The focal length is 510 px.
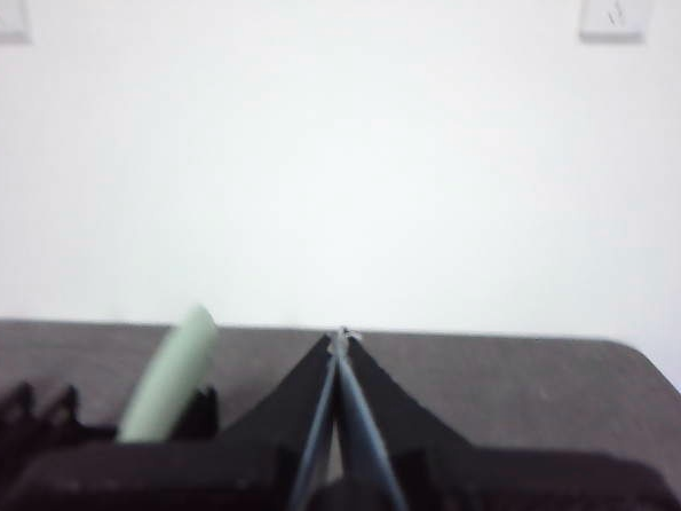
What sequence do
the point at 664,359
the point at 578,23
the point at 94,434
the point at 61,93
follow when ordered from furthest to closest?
the point at 664,359
the point at 61,93
the point at 578,23
the point at 94,434

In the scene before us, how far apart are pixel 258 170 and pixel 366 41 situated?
240 mm

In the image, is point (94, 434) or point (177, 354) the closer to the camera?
point (177, 354)

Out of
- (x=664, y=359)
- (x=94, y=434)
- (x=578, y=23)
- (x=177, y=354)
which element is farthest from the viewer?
(x=664, y=359)

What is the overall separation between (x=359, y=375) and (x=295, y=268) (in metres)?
0.73

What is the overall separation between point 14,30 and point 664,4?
0.88 m

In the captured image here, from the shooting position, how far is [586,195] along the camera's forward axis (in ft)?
2.47

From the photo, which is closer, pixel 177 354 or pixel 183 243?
pixel 177 354

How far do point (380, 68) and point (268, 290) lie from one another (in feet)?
1.27

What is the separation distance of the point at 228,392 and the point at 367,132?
16.23 inches

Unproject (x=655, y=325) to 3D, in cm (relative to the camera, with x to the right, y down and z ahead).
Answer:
(49.9, 11.2, 82.3)

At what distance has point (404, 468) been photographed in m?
0.07

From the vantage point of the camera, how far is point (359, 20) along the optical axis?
2.266 feet

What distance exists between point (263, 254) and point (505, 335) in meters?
0.42

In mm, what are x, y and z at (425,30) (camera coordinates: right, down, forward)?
(114, -303, 690)

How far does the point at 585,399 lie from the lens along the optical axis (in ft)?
2.28

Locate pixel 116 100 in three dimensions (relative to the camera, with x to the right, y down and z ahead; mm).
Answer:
(-326, -226, 751)

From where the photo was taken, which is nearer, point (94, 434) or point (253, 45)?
point (94, 434)

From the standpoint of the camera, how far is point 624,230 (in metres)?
0.77

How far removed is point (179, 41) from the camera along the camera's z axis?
71.6 cm

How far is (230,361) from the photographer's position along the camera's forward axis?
0.77m

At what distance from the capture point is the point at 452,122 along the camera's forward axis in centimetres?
73.1

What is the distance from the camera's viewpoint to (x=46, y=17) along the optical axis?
71.7 cm
